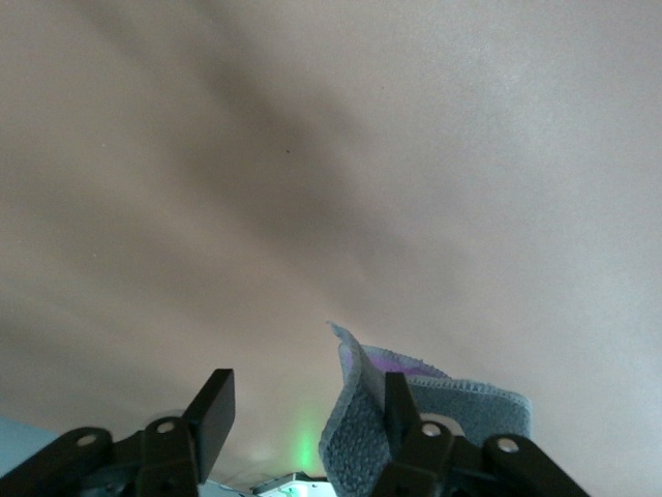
To line the gripper up with the towel at 353,444, it should move 1.8 cm right and 1.9 cm down.
The camera sees the towel at 353,444 at a depth of 16.9 cm.
